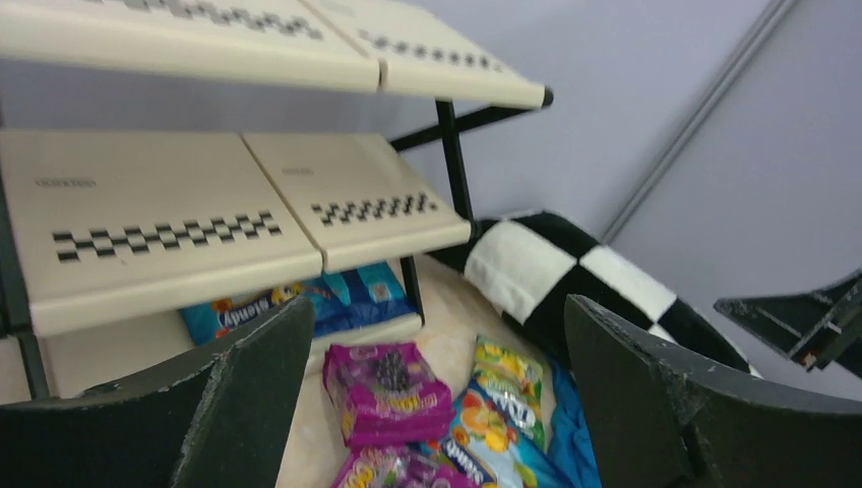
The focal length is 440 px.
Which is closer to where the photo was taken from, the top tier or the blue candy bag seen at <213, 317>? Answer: top tier
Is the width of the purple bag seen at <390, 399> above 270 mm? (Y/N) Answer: N
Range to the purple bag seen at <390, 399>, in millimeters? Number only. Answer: 522
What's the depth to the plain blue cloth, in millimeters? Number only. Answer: 636
